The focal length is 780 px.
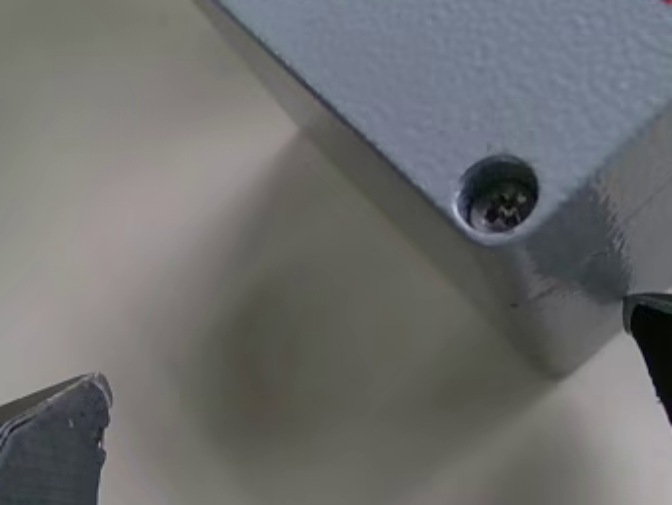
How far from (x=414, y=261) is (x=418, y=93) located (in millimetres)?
59

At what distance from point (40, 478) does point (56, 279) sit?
0.09m

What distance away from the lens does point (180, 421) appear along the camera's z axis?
0.14m

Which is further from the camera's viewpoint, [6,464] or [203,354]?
[203,354]

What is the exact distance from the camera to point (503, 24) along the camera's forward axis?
81mm

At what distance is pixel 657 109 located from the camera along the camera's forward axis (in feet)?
0.23

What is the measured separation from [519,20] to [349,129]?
0.79 inches

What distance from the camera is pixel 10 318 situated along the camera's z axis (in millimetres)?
163

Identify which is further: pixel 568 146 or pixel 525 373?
pixel 525 373

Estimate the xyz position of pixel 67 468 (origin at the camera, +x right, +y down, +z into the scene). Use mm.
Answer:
(-32, 25, 88)

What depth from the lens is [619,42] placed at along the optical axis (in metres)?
0.07

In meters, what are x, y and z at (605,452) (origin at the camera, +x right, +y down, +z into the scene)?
(0.040, 0.030, 0.115)

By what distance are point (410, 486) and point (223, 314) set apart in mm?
48

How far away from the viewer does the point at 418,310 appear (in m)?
0.13

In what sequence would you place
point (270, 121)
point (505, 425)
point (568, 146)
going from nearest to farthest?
1. point (568, 146)
2. point (505, 425)
3. point (270, 121)

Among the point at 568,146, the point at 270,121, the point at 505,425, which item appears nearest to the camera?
the point at 568,146

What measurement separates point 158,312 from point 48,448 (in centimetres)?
6.7

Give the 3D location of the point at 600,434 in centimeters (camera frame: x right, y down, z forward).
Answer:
(4.0, 2.8, 11.6)

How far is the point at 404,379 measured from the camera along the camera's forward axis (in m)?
0.13

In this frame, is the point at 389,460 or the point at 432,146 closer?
the point at 432,146

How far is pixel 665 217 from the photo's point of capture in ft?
0.32

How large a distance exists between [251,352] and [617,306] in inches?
2.57

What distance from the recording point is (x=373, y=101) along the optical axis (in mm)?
82
